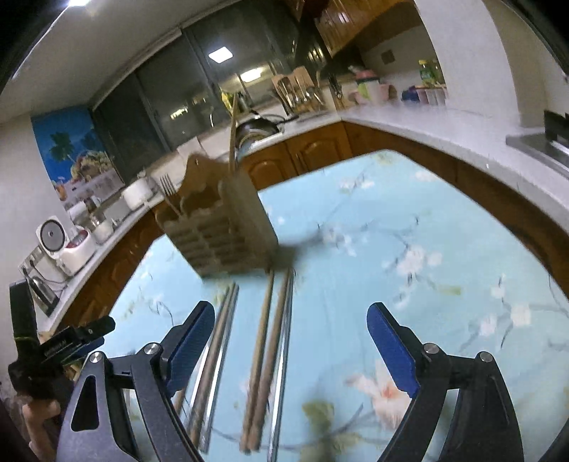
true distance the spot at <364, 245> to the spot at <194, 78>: 209.0 cm.
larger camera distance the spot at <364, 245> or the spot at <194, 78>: The spot at <194, 78>.
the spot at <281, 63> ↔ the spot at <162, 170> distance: 143.8 cm.
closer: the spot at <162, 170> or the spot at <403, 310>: The spot at <403, 310>.
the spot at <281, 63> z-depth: 137.8 cm.
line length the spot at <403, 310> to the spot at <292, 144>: 118.1 cm.
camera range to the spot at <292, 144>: 116.8 cm.
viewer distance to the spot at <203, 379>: 19.2 cm.
